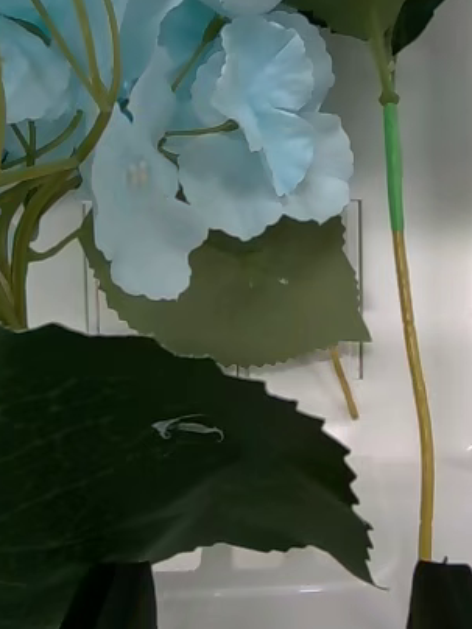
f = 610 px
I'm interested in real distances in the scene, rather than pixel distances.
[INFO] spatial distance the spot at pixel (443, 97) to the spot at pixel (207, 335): 13.8 cm
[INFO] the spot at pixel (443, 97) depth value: 24.3 cm
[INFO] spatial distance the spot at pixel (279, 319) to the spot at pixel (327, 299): 2.1 cm
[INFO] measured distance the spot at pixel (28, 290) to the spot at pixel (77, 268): 2.1 cm
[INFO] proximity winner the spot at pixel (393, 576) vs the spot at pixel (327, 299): the spot at pixel (393, 576)
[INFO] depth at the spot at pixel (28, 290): 25.2 cm
